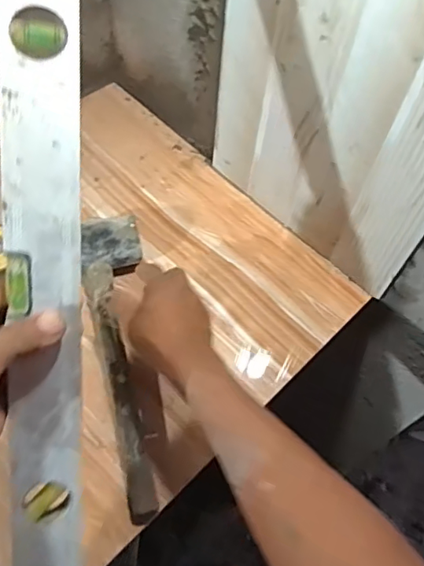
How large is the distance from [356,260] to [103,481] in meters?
0.395

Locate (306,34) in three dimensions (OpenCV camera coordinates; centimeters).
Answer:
(9.3, -24.6, 50.5)

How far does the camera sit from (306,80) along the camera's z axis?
54.7 cm

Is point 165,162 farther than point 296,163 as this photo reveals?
Yes

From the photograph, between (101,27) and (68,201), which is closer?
(68,201)

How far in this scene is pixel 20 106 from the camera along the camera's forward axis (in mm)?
336

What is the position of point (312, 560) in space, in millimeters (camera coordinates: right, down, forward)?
(69, 186, 377)

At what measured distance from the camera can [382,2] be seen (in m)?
0.426

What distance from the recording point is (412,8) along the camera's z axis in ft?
1.345

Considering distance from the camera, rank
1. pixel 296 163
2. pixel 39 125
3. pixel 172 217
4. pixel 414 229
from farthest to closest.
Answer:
pixel 172 217 > pixel 296 163 > pixel 414 229 > pixel 39 125

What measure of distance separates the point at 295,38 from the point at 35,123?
12.15 inches

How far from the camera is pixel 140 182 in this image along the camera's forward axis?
788 millimetres

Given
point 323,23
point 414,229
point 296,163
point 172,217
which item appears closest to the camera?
point 323,23

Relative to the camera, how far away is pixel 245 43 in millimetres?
579

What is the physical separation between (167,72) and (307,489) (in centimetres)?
61.6

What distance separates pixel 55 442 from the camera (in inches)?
15.60

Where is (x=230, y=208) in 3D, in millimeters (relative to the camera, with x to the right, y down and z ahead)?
(27, -112, 768)

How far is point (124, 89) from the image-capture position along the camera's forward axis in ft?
2.936

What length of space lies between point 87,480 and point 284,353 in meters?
0.266

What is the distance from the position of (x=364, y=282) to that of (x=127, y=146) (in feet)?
1.349

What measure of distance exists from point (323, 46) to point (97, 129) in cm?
43.3

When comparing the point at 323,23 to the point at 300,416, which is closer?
the point at 323,23

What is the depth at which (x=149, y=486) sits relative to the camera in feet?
1.864
